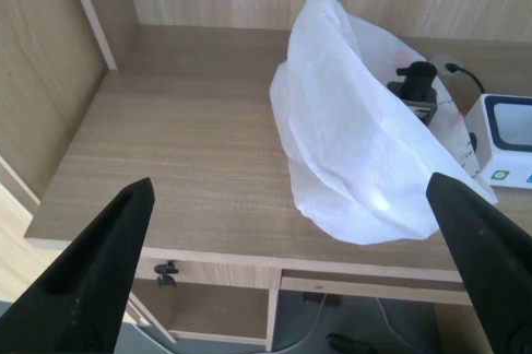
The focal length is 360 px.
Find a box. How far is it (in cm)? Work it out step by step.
Location: (511, 121)
Opposite edges: (505, 95), (529, 188)
Span in the image = √((529 − 505)² + (188 − 95)²) = 96 px
Physical span ≈ 12.2 cm
Distance = focal length × physical span ÷ span in the image = 360 × 12.2 ÷ 96 = 45.8 cm
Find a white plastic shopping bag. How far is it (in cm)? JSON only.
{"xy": [366, 153], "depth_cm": 33.5}
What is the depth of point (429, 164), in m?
0.30
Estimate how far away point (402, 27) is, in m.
0.62
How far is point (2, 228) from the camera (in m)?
0.54
